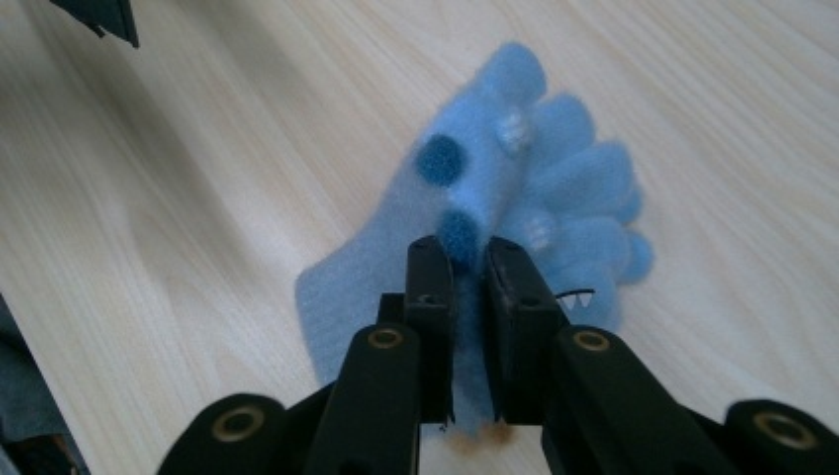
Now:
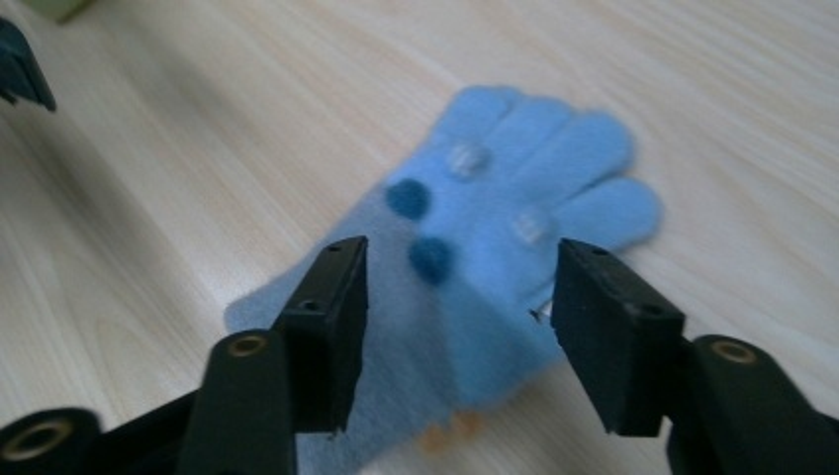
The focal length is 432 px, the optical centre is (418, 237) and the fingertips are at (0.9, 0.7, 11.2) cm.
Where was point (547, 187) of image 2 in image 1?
[561, 202]
